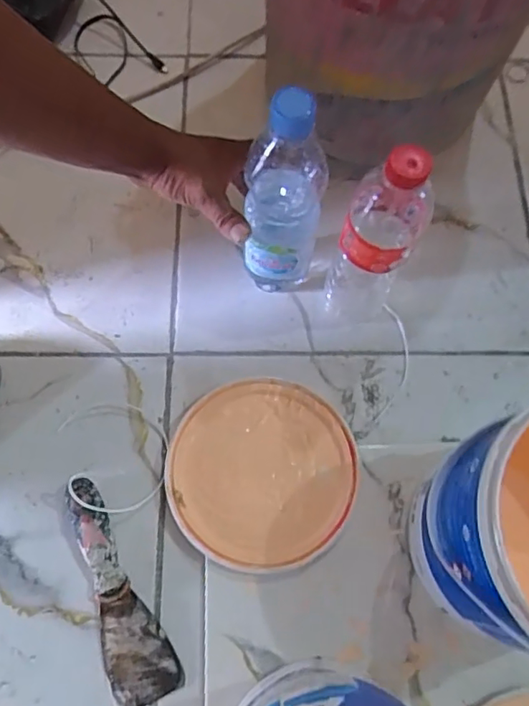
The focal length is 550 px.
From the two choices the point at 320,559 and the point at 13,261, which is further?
the point at 13,261

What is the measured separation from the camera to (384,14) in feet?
1.515

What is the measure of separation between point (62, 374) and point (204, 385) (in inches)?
5.80

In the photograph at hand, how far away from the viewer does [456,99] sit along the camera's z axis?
55.8 cm

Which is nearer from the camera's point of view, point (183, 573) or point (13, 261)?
point (183, 573)

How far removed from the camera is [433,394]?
0.565m

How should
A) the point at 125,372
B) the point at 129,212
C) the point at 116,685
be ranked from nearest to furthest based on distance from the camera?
the point at 116,685, the point at 125,372, the point at 129,212

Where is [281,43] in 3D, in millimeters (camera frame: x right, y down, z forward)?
(17, -319, 572)

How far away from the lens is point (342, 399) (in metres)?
0.562

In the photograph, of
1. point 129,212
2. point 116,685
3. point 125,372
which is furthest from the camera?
point 129,212

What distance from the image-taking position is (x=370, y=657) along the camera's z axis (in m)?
0.479

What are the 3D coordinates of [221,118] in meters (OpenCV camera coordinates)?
(-0.054, -0.291, 0.688)

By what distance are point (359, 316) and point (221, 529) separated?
0.257m

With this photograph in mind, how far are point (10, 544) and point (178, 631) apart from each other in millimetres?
173

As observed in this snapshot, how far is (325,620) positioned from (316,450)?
148mm

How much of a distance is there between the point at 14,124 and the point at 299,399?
1.104 feet

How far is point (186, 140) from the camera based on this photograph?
47.9 cm

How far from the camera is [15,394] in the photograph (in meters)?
0.560

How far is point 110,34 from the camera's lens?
70.2cm

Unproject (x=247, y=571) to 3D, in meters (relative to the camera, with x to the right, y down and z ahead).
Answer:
(-0.015, 0.195, 0.494)

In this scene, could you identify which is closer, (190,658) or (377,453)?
(190,658)

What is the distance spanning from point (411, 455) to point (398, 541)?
0.080 m

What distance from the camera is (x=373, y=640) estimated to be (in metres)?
0.483
